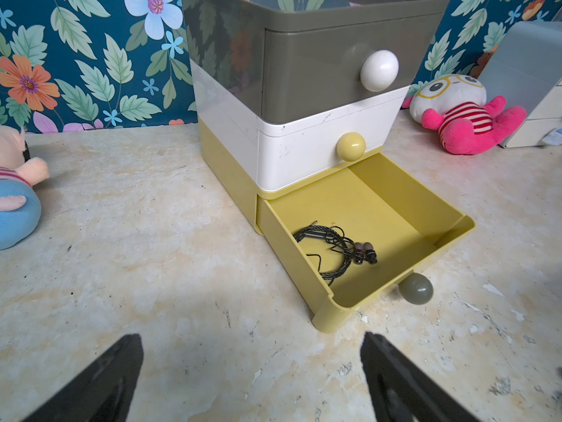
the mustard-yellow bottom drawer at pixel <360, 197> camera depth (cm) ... 36.6
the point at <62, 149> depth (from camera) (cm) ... 38.0
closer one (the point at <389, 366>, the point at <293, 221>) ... point at <389, 366>
